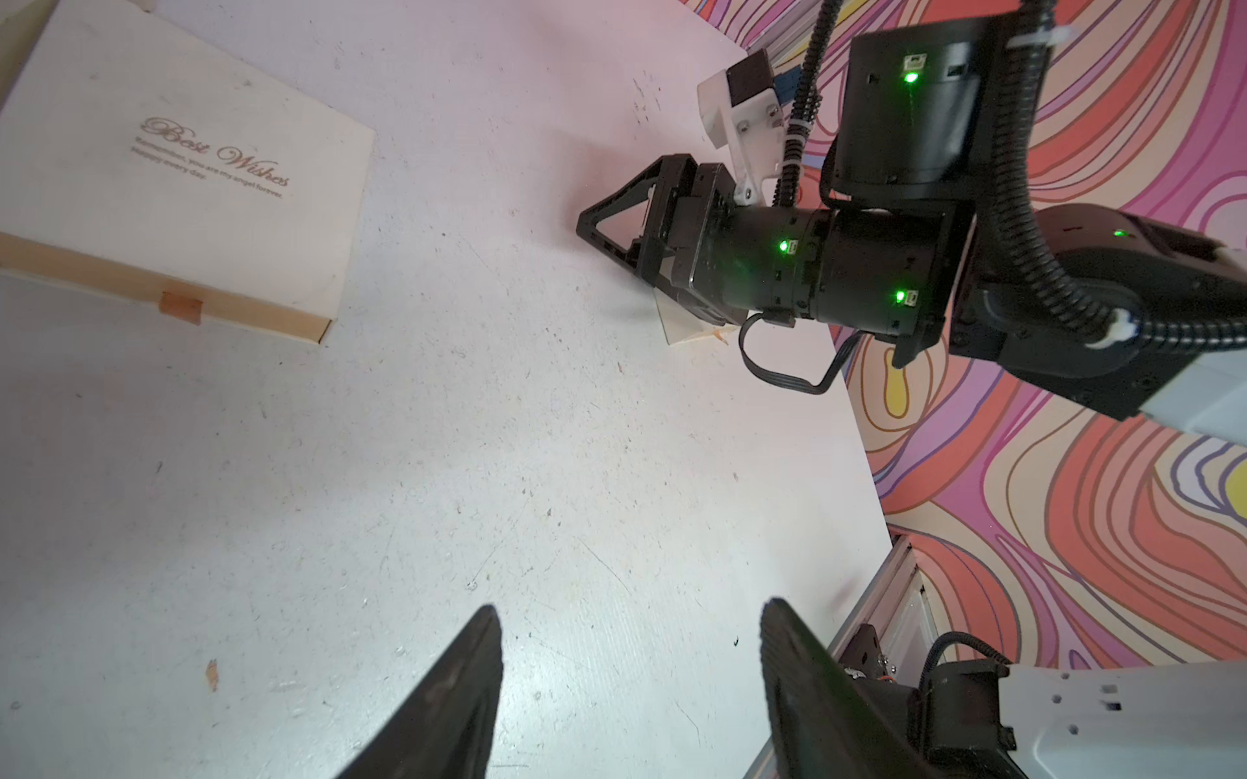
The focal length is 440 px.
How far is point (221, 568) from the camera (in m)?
0.162
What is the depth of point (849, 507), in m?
0.527
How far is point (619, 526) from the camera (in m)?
0.290
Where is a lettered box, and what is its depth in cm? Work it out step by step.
Pixel: (182, 169)
Opposite edges: (148, 301), (208, 45)
Size in pixels = sqrt((208 - 148)^2 + (301 - 45)^2) = 263 px
Physical size: about 9.3 cm
Depth = focal length * physical size / size in pixels = 440 * 9.3 / 263 = 15.6 cm
